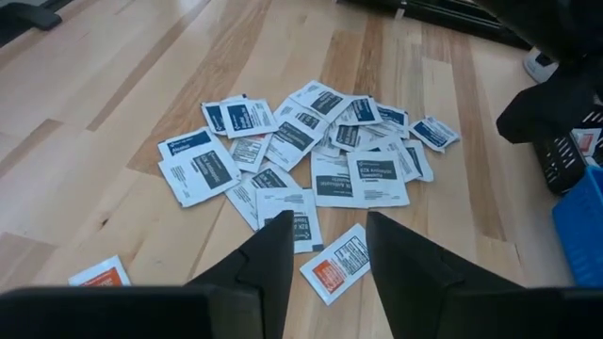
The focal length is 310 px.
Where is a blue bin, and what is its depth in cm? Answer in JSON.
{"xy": [578, 208], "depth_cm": 26.7}
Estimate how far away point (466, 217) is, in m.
0.28
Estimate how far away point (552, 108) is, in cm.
21.8
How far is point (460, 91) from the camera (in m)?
0.40
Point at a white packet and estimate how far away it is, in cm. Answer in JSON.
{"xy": [334, 269], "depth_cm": 23.4}
